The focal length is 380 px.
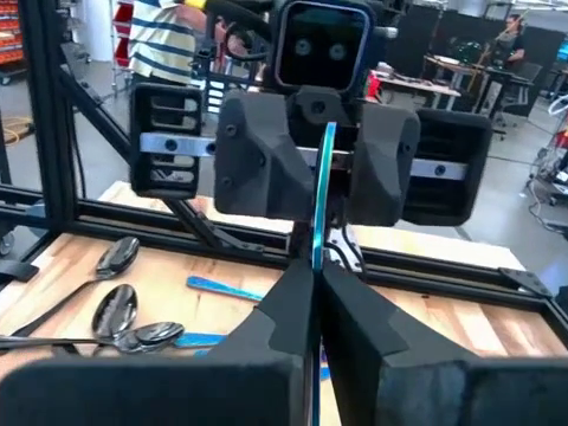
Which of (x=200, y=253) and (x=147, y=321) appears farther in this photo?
(x=200, y=253)

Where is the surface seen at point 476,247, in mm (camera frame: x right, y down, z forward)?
(359, 65, 720)

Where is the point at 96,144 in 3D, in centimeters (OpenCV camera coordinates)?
(-154.6, -56.2, 315.0)

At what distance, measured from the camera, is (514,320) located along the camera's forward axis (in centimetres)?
55.5

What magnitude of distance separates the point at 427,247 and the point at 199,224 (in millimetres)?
409

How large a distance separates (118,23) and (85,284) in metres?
4.684

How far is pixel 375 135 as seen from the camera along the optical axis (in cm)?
16.8

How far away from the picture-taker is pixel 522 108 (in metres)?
5.471

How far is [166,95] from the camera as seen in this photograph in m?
0.196

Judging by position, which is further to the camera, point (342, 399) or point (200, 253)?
point (200, 253)

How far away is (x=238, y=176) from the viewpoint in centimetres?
17.5

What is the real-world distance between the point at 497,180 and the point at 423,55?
7.172 feet

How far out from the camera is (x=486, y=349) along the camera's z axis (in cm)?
49.4

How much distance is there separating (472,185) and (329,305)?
0.526 ft

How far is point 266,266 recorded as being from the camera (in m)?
0.567

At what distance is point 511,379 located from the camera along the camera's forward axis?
0.113ft

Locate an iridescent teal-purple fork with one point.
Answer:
[321,178]

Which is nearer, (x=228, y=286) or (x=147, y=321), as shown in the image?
(x=147, y=321)
